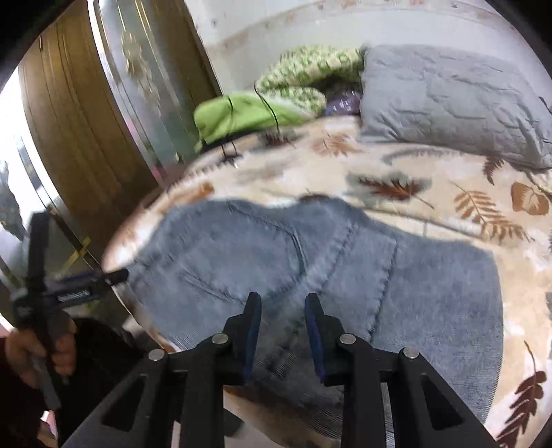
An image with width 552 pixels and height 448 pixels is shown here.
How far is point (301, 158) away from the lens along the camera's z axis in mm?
441

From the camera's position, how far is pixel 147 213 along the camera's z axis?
0.476 m

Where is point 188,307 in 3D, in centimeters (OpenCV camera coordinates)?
(-9.5, 6.7, 20.0)

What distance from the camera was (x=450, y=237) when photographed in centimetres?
19.4

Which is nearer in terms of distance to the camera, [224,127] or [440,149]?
[440,149]

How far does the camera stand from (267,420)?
0.429 feet

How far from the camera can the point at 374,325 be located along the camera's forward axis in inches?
5.78

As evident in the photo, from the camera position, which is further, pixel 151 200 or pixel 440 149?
pixel 151 200

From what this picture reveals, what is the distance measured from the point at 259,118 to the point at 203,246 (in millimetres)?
484

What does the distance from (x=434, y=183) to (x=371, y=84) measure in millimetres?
342

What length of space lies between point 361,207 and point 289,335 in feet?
0.634

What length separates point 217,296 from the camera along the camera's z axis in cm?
20.6

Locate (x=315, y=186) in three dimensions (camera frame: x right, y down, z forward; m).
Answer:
(0.059, -0.095, 0.343)

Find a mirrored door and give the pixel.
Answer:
(114,103)

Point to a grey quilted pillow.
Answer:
(449, 100)

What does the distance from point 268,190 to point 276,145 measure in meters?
0.282

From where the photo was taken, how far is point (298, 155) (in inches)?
17.97

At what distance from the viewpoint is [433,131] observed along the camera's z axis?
33.5 cm

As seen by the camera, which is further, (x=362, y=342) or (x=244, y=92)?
(x=244, y=92)
